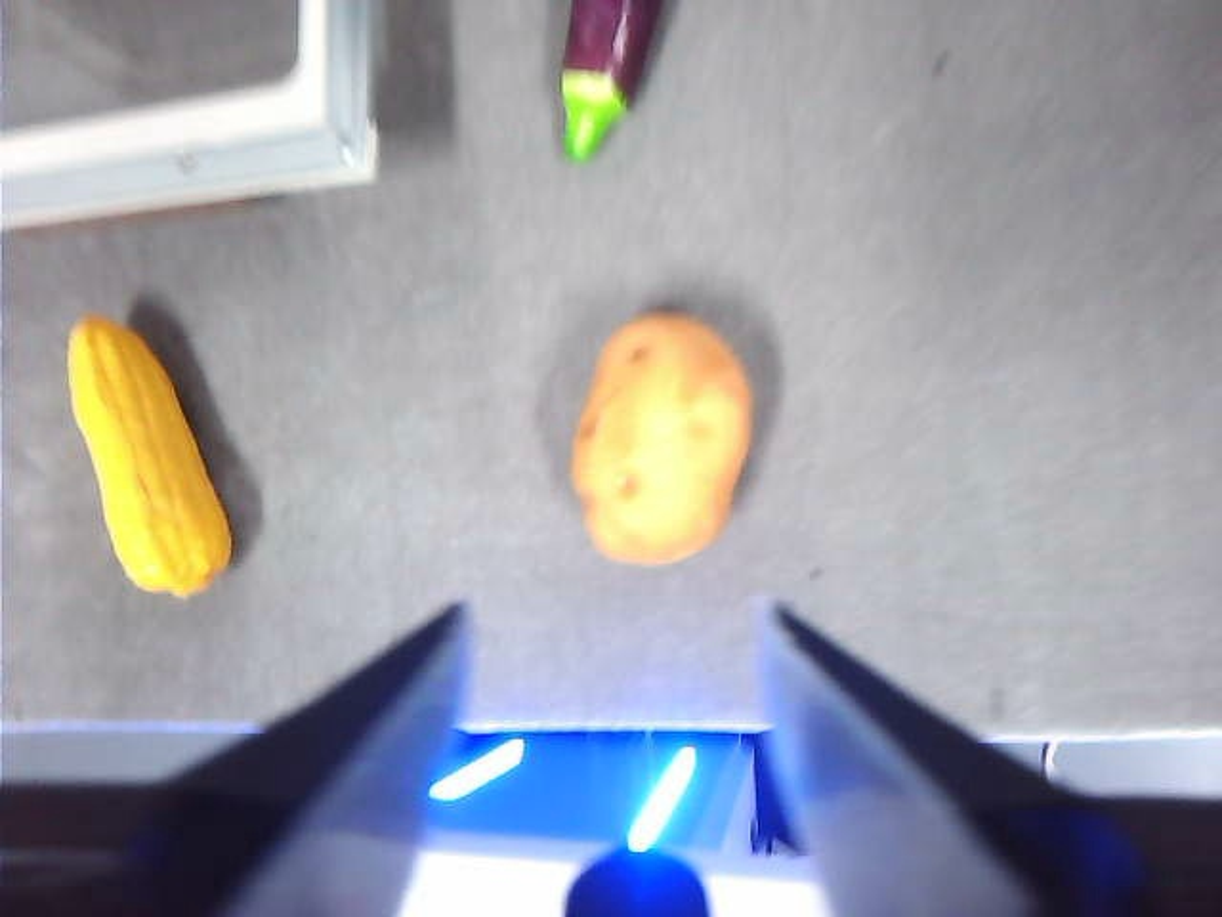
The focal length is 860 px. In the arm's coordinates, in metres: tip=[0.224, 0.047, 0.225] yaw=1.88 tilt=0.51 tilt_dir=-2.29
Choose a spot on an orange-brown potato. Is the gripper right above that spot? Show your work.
Orange-brown potato: at (659, 438)
Spot straight below the gripper: (773, 555)
Offset right in the picture: about -0.033 m
Offset up in the picture: about 0.042 m
Picture right, in the arm's axes = (cos(yaw), sin(yaw)) = (cos(1.88), sin(1.88)) = (-0.304, 0.953)
Picture up, in the arm's axes = (-sin(yaw), cos(yaw)) = (-0.953, -0.304)
Move = offset right * picture right + offset up * picture up = -0.033 * (-0.304, 0.953) + 0.042 * (-0.953, -0.304) = (-0.030, -0.044) m
Goal = tip + move = (0.224, 0.047) + (-0.030, -0.044) = (0.194, 0.003) m
Length of the move = sqrt((-0.030)^2 + (-0.044)^2) = 0.053 m
Lined up (within 0.02 m)? 0.053 >= 0.02, so no
